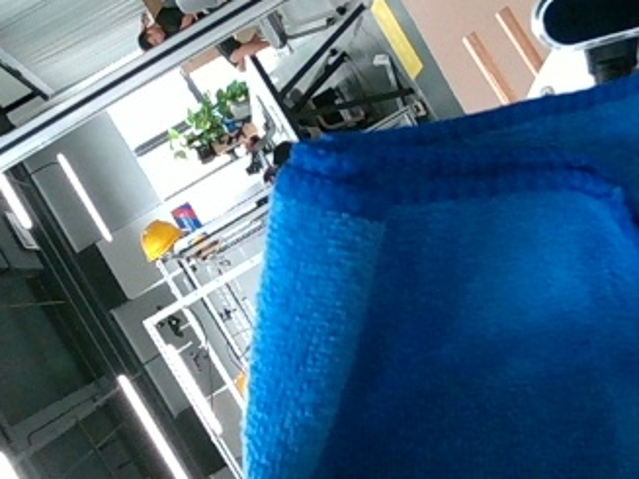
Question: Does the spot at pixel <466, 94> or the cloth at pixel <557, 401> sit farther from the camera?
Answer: spot at pixel <466, 94>

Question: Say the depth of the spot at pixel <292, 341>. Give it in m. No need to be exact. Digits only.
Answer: 0.14

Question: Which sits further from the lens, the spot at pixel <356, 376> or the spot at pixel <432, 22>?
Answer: spot at pixel <432, 22>

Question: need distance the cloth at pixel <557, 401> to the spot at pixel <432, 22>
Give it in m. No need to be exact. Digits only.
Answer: 1.18

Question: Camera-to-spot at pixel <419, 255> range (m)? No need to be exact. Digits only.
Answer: 0.15

